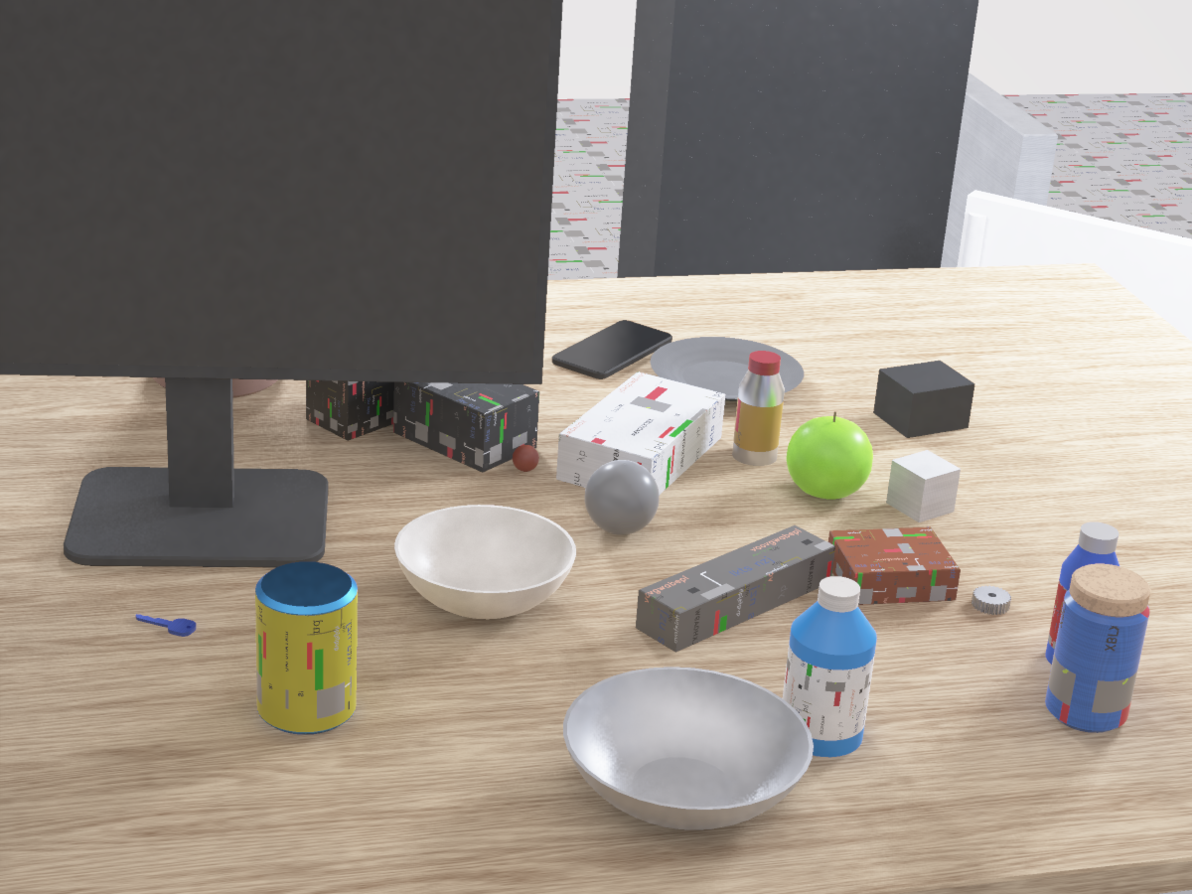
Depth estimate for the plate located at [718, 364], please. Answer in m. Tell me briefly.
2.17 meters.

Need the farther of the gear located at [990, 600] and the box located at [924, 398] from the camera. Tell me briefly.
The box.

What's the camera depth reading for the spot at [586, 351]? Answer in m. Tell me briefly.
Looks like 2.16 meters.

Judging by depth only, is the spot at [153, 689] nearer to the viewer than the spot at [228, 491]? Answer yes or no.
yes

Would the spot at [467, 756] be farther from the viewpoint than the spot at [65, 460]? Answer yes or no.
no

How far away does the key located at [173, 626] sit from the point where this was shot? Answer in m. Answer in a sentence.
I'd say 1.63 meters.

